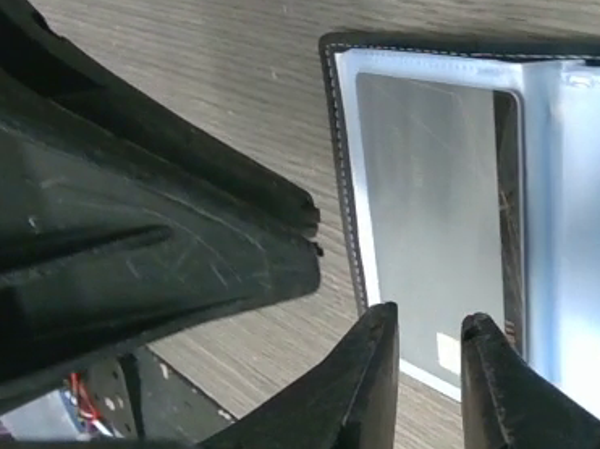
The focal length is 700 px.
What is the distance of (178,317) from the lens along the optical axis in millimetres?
162

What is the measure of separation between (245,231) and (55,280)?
0.040 meters

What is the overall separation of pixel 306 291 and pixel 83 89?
68mm

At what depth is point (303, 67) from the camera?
8.44 inches

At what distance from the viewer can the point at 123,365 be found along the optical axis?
417 millimetres

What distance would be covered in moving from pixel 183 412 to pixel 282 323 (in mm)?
142

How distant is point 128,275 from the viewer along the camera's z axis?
0.527ft

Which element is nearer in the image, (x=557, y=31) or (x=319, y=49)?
(x=557, y=31)

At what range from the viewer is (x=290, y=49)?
0.216 metres

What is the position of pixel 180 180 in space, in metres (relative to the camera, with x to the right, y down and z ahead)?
(-0.024, -0.009, 0.154)

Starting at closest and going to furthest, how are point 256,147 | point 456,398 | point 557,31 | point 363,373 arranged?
point 363,373
point 557,31
point 456,398
point 256,147

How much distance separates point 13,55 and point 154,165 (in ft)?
0.136

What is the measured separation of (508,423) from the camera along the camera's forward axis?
0.080 metres

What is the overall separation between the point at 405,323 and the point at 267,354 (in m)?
0.105

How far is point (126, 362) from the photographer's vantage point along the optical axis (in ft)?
1.370

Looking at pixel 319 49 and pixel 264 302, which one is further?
pixel 319 49

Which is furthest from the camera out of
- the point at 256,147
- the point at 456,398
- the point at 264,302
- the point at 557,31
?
the point at 256,147

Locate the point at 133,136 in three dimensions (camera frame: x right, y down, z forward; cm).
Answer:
(-3.6, -2.0, 16.8)

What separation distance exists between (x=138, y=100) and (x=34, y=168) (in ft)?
0.116

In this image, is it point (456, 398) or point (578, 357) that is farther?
point (456, 398)

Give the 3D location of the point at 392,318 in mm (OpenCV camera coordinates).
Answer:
(18, 18, 135)

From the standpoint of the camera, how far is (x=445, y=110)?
164mm

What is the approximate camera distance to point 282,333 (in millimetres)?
280
